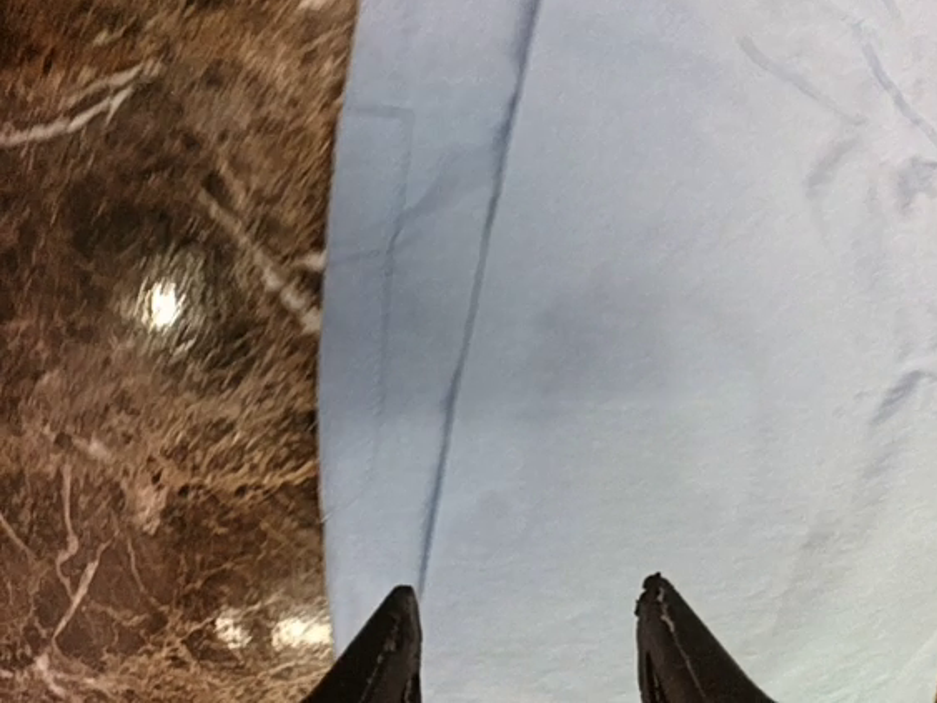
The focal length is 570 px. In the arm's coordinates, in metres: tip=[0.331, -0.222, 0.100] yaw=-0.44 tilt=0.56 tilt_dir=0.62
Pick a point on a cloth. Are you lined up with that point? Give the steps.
Cloth: at (696, 210)
Going straight down, the gripper lands at: (453, 496)
Offset right in the picture ≈ 0.088 m
Offset up in the picture ≈ 0.093 m
Picture right, in the arm's axes = (cos(yaw), sin(yaw)) = (cos(-0.44), sin(-0.44)) = (0.905, -0.426)
Picture up, in the arm's axes = (-sin(yaw), cos(yaw)) = (0.426, 0.905)
Move = offset right · picture right + offset up · picture up = 0.088 · (0.905, -0.426) + 0.093 · (0.426, 0.905) = (0.119, 0.047) m
Target = tip + move = (0.331, -0.222) + (0.119, 0.047) = (0.450, -0.175) m
Distance to move = √(0.119² + 0.047²) = 0.128 m
Lined up (within 0.02 m)? 0.128 ≥ 0.02, so no
